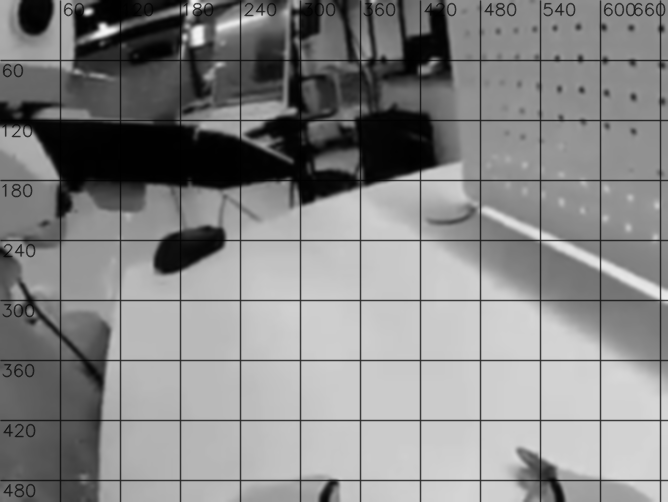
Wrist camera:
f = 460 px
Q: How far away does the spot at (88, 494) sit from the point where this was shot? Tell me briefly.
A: It's roughly 25 cm from the lens.
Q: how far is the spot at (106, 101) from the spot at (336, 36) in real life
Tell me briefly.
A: About 309 cm.
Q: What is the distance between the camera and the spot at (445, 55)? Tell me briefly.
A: Estimated at 271 cm.
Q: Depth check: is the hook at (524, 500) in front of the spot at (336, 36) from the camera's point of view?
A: yep
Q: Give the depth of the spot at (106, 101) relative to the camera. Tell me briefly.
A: Maybe 536 cm.
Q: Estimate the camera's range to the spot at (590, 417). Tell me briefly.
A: Looks like 22 cm.
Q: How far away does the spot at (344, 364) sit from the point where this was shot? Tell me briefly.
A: Looks like 32 cm.
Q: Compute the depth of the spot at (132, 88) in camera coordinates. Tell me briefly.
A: 536 cm from the camera.
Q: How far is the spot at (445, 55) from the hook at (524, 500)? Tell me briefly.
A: 294 cm or so.
